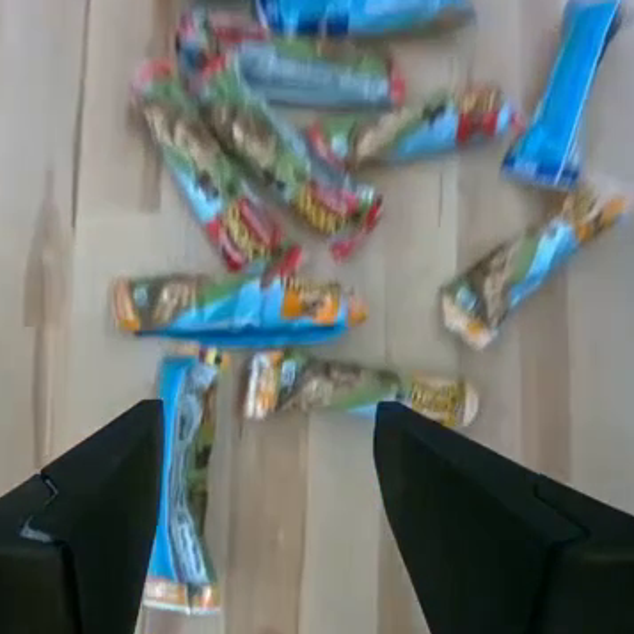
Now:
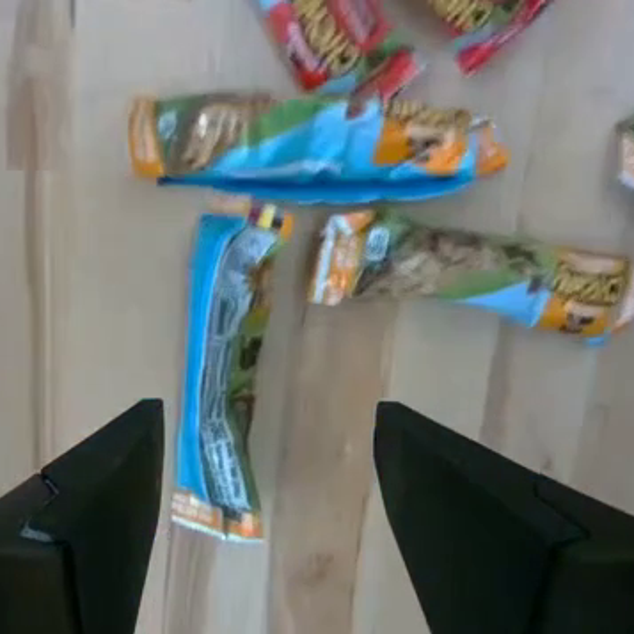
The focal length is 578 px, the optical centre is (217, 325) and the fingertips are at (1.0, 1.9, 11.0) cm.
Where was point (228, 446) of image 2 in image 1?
[190, 529]
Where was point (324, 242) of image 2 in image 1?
[251, 373]
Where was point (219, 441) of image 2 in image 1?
[183, 525]
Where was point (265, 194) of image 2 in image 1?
[209, 341]
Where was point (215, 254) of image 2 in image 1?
[176, 383]
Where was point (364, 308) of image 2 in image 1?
[283, 422]
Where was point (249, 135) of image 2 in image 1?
[196, 302]
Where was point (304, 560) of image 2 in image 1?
[252, 633]
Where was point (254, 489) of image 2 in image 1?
[211, 564]
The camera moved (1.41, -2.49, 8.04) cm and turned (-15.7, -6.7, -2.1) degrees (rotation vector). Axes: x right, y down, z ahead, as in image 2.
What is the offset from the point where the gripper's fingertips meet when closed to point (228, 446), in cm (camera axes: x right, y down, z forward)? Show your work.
In image 1: (190, 529)
Lens distortion: small
Corrected for the turn = (190, 529) rotated by (15.7, 6.7, 2.1) degrees = (253, 363)
Parallax in y = 363 - 446 = -83 px
Pixels from centre = 363 - 325 = 38 px
Depth = (focal length · move down - pixels from centre · move ahead) / parallax = (578 · (-2.49) - 38 · 8.04) / (-83) = (-1439.22 - 305.52) / (-83) = -1744.74 / (-83) = 21.0 cm
Right of the camera = (x - centre x) · depth / focal length = (228 - 217) · 21.0 / 578 = 0.4 cm
Down from the camera = (y - centre y) · depth / focal length = (446 - 325) · 21.0 / 578 = 4.4 cm
From the fingertips = (right, down, depth) - fingertips = (0.4, 4.4, 21.0) - (1.0, 1.9, 11.0) = (-0.6, 2.5, 10.0) cm
If I closed now, would that point be between the fingertips? no
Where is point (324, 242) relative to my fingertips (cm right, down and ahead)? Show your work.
In image 1: (251, 373)
Lens distortion: small
Corrected for the turn = (251, 373) rotated by (15.7, 6.7, 2.1) degrees = (322, 215)
Parallax in y = 215 - 242 = -27 px
Pixels from centre = 215 - 325 = -110 px
Depth = (focal length · move down - pixels from centre · move ahead) / parallax = (578 · (-2.49) - (-110) · 8.04) / (-27) = (-1439.22 - (-884.4)) / (-27) = -554.82 / (-27) = 20.5 cm
Right of the camera = (x - centre x) · depth / focal length = (324 - 217) · 20.5 / 578 = 3.8 cm
Down from the camera = (y - centre y) · depth / focal length = (242 - 325) · 20.5 / 578 = -2.9 cm
From the fingertips = (right, down, depth) - fingertips = (3.8, -2.9, 20.5) - (1.0, 1.9, 11.0) = (2.8, -4.8, 9.5) cm
If I closed now, would that point be between the fingertips? no
